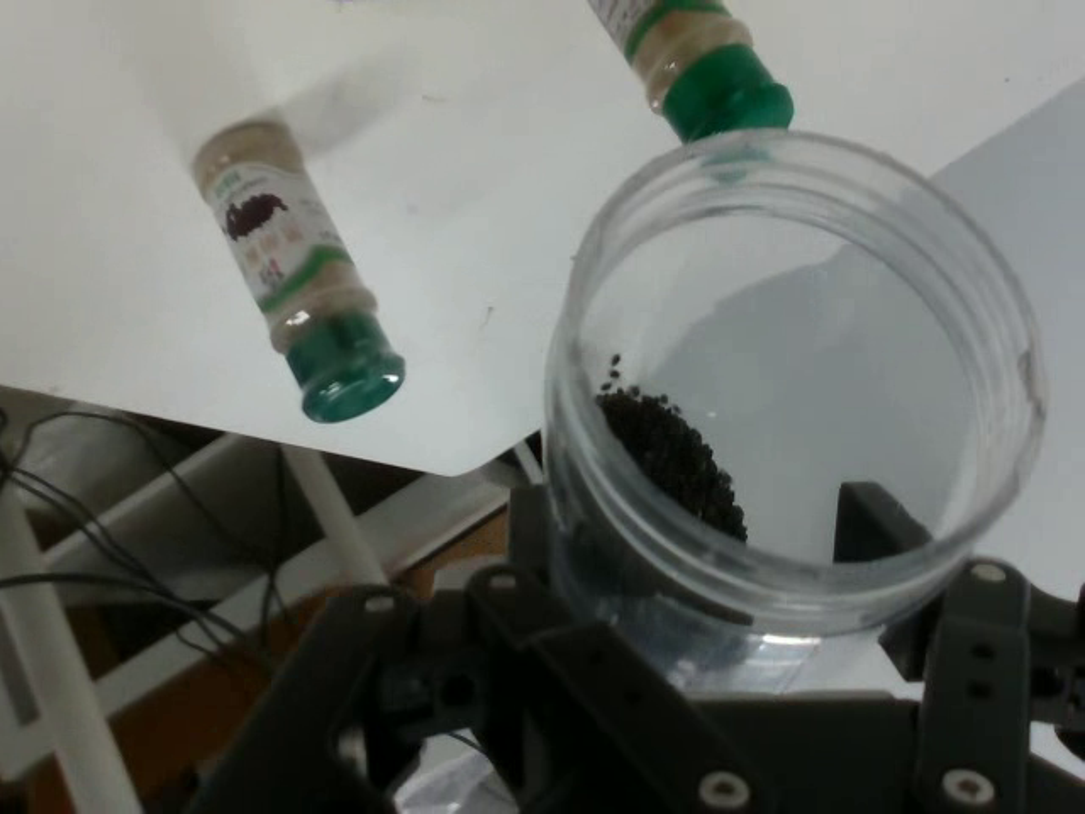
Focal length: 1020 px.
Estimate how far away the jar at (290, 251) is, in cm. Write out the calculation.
Real size ≈ 10.8 cm
Edges: (232, 129), (366, 411)
Size in the image = √((366 − 232)² + (411 − 129)²) = 312 px
Depth = focal length × real size / size in the image = 1020 × 10.8 / 312 = 35.3 cm
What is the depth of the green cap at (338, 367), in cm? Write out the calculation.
Real size ≈ 3.2 cm
Edges: (297, 381), (392, 350)
Size in the image = √((392 − 297)² + (381 − 350)²) = 100 px
Depth = focal length × real size / size in the image = 1020 × 3.2 / 100 = 32.6 cm
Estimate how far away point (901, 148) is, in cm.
70.0
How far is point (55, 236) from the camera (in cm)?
36.0
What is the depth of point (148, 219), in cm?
37.6
